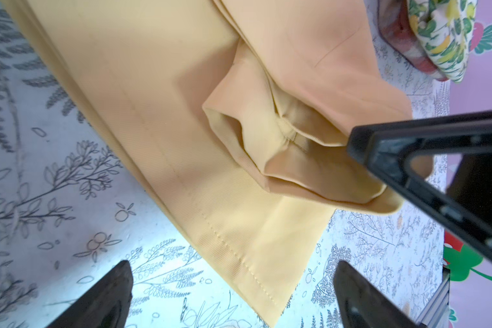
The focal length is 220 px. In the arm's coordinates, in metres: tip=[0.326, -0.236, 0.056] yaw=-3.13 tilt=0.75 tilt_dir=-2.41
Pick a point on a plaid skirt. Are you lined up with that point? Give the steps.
Plaid skirt: pixel (391, 25)
Going straight down, the gripper lands at: (192, 241)
Offset right in the image ≈ 0.243 m
Offset up in the image ≈ 0.186 m
Image right, in the arm's axes = (cos(yaw), sin(yaw)) = (cos(-3.13), sin(-3.13)) = (-1.000, -0.012)
Image up, in the arm's axes = (-sin(yaw), cos(yaw)) = (0.012, -1.000)
Move = offset right * image right + offset up * image up = 0.243 * (-1.000, -0.012) + 0.186 * (0.012, -1.000) = (-0.241, -0.189) m
Target = tip + move = (0.326, -0.236) + (-0.241, -0.189) = (0.085, -0.425) m
Length of the move = sqrt((-0.241)^2 + (-0.189)^2) = 0.306 m
Lined up (within 0.02 m)? 0.306 >= 0.02, so no
